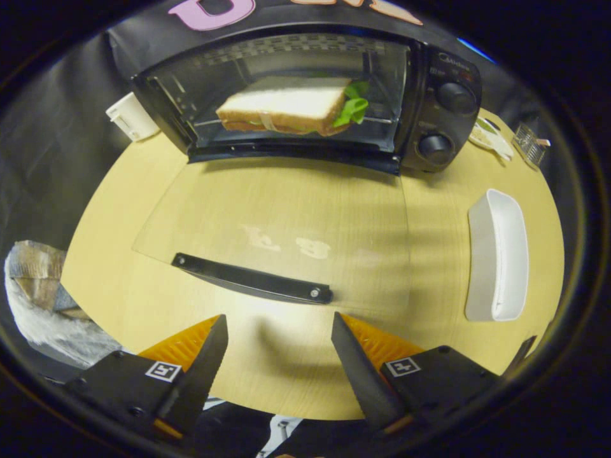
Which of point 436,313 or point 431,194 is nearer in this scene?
point 436,313

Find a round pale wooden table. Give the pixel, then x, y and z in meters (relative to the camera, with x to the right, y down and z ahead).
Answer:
(123,209), at (-0.314, -0.044, 0.260)

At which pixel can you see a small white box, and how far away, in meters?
(132, 116), 0.278 meters

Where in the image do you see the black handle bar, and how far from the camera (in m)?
[254,278], 0.171 m

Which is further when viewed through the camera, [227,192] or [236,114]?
[227,192]

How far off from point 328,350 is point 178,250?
0.654 ft

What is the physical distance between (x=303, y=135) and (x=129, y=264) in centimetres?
29.7

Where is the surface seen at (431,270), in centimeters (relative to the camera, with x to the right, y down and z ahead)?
(12.1, 4.3, 16.9)

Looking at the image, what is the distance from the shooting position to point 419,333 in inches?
5.71

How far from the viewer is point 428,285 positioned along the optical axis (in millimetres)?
163

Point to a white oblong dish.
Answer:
(498,255)

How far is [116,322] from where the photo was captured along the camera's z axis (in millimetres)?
173

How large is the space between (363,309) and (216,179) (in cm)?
24.0

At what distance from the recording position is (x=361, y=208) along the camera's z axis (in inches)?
8.03

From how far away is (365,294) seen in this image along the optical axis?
0.168 m

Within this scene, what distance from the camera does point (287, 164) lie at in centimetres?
24.1

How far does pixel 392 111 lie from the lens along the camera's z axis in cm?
16.6

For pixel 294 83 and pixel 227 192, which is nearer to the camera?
pixel 294 83

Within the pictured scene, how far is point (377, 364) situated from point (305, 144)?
0.221 m

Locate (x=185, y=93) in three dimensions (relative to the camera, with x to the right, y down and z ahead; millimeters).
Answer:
(-138, -196, 169)

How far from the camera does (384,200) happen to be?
0.206 meters

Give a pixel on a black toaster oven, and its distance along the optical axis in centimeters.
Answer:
(308, 95), 13.6 centimeters
